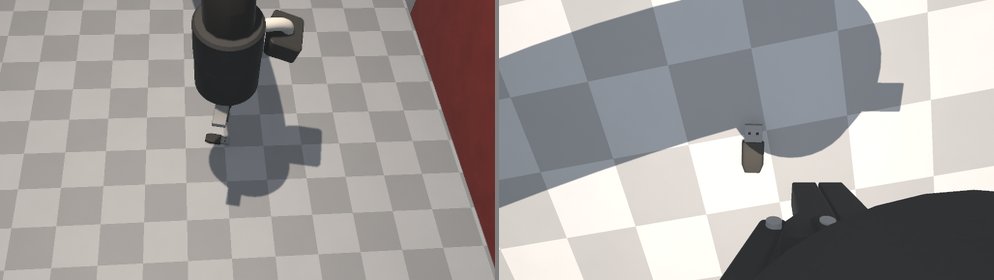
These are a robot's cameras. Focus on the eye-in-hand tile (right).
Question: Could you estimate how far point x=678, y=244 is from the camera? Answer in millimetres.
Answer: 244 mm, roughly.

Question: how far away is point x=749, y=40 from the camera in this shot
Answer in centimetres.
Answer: Approximately 20.1 cm.

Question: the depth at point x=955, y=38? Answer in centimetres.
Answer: The depth is 19.9 cm.

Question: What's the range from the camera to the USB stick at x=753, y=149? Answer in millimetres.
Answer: The camera is 214 mm from the USB stick at x=753, y=149.

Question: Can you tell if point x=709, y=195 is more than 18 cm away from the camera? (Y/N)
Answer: Y

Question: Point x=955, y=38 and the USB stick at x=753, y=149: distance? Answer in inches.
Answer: Looks like 5.8 in.

